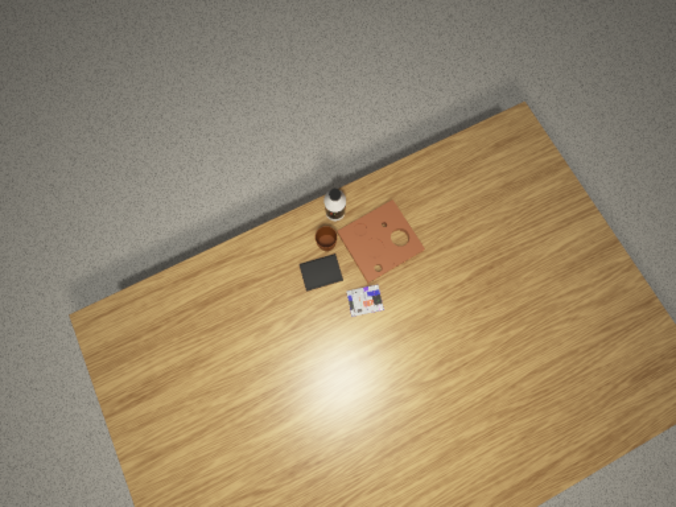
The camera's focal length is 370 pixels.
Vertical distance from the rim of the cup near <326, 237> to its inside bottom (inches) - 2.5 in
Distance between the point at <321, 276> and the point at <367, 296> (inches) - 5.4 in
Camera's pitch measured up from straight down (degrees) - 12°
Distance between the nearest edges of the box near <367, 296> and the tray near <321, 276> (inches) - 1.2 in
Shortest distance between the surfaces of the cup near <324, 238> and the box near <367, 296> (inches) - 4.7 in
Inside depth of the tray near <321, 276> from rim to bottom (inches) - 0.5 in
